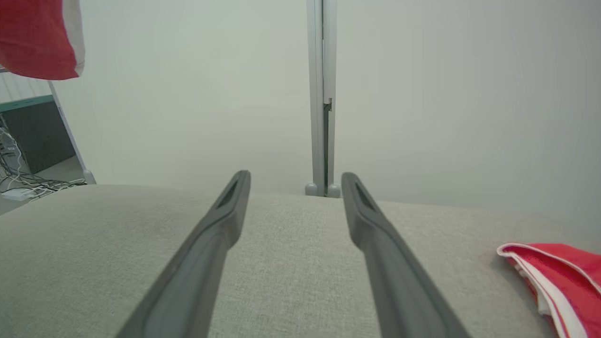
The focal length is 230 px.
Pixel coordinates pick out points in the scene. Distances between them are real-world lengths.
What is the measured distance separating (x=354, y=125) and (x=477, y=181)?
0.356 metres

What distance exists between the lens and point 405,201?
67.8 cm

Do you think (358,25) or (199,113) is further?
(199,113)

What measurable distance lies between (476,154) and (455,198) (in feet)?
0.440

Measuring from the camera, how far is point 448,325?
0.168ft

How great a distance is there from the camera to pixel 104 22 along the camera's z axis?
678mm

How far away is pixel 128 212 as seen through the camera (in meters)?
0.400

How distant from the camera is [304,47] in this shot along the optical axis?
577mm

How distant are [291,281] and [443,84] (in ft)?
1.805

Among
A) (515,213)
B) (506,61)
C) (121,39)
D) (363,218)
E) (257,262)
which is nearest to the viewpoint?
(363,218)

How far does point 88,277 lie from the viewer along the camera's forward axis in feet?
0.858

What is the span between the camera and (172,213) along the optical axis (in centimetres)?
39.1

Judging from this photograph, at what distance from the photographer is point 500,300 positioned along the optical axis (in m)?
0.219

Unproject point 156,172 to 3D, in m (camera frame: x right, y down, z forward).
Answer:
(-0.552, 0.013, 0.877)

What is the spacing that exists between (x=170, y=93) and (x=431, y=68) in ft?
2.435

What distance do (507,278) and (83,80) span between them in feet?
3.972

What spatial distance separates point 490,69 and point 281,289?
2.030 ft

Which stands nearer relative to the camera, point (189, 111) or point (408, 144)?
point (408, 144)

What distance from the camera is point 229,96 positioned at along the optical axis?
26.72 inches

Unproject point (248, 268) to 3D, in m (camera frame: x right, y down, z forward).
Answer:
(-0.060, 0.114, 0.265)

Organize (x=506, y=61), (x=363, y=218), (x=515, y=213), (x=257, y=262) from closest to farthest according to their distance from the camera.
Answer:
(x=363, y=218)
(x=257, y=262)
(x=515, y=213)
(x=506, y=61)

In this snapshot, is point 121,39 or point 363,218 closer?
point 363,218

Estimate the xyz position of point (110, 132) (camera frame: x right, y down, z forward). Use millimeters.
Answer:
(-721, -138, 854)
